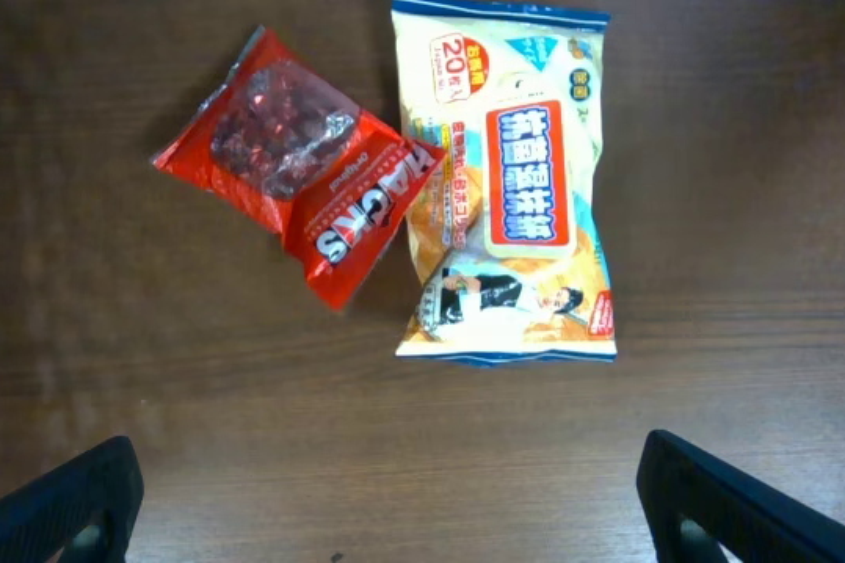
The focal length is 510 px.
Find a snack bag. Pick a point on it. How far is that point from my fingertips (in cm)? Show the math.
Where the fingertips would meet: pixel (387, 462), depth ~ 9.5 cm
Snack bag: pixel (282, 146), depth ~ 30.0 cm
Forward = object depth - fingertip depth = 30.0 - 9.5 = 20.5 cm
Right of the fingertips ~ -6.3 cm
Down from the fingertips ~ -11.4 cm
Distance = sqrt(forward**2 + right**2 + down**2) = sqrt(20.5**2 + (-6.3)**2 + (-11.4)**2) = 24.3 cm
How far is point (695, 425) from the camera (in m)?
0.329
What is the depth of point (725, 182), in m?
0.328
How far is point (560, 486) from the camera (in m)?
0.332
